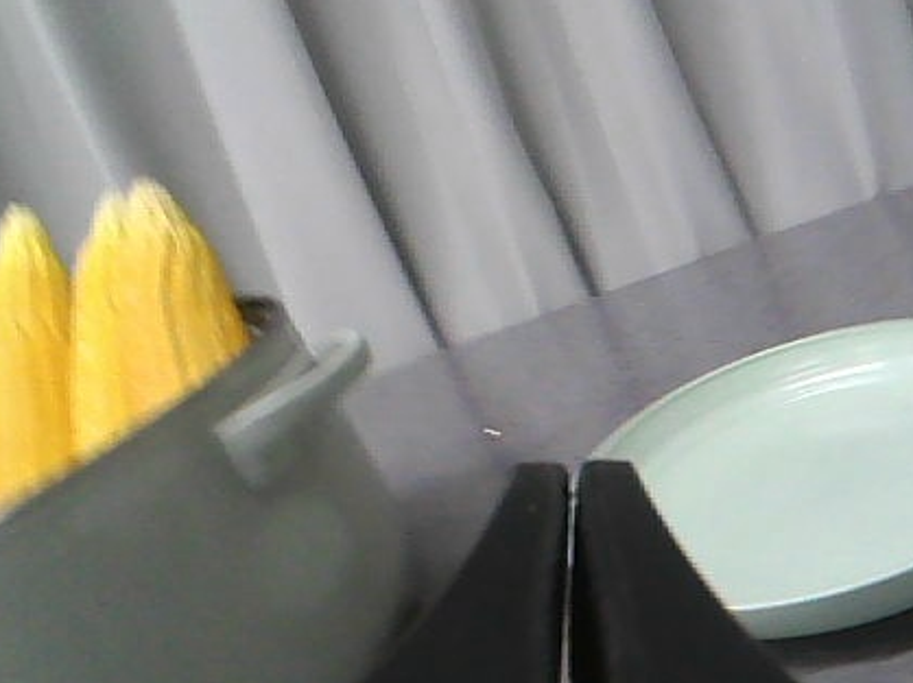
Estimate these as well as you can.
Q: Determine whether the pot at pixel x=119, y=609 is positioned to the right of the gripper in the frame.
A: nope
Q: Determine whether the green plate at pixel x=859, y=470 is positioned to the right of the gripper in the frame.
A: yep
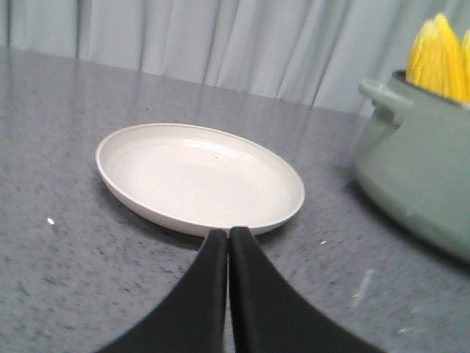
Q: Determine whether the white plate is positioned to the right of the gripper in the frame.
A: nope
